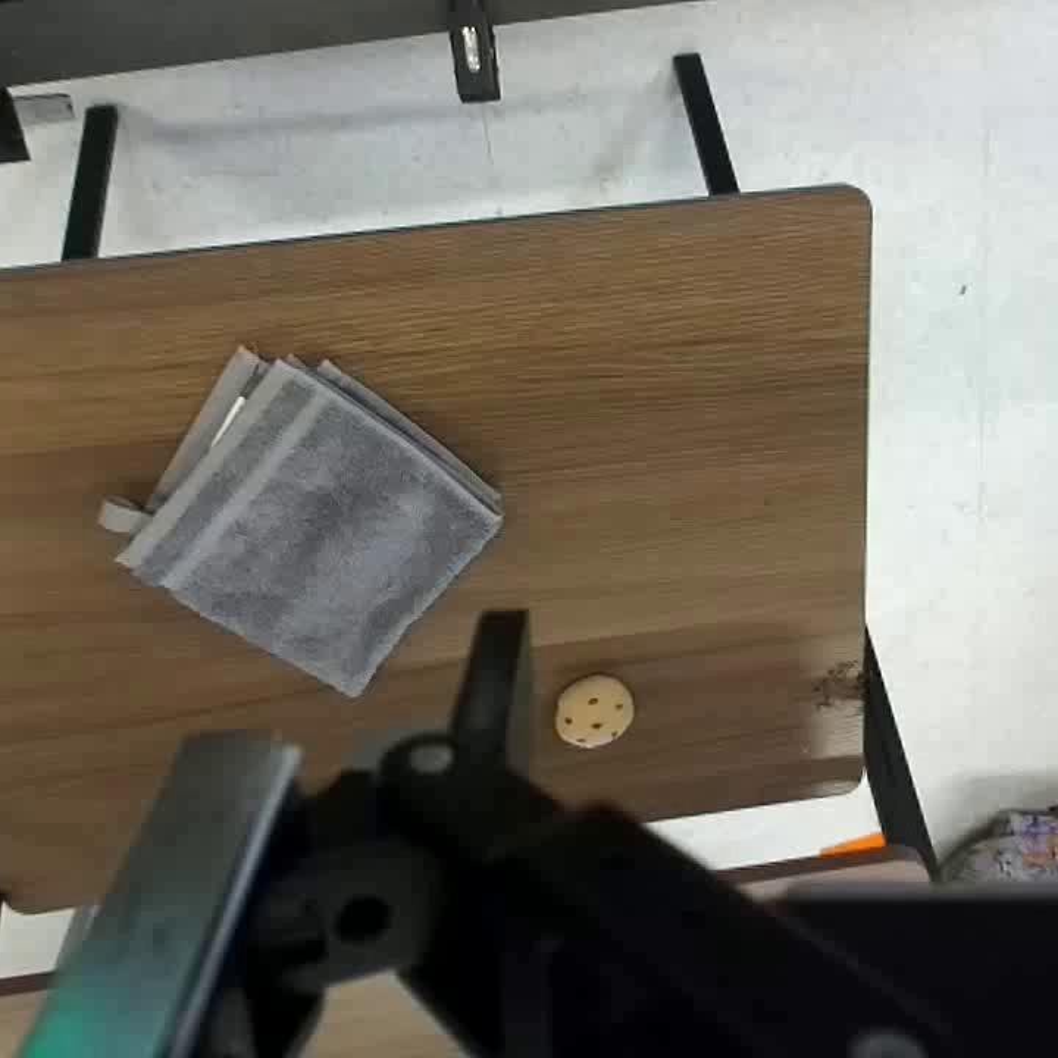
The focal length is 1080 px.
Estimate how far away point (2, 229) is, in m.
1.17
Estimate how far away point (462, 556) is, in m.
0.68
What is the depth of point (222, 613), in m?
0.68
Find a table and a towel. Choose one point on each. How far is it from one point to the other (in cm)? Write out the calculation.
Table: pixel (663, 324), depth ~ 65.0 cm
Towel: pixel (318, 522), depth ~ 66.1 cm
Offset across the image ~ 24.3 cm
Depth offset = 66.1 - 65.0 = 1.1 cm
Straight-line distance = sqrt(offset across the image**2 + depth offset**2) = sqrt(24.3**2 + 1.1**2) = 24.3 cm
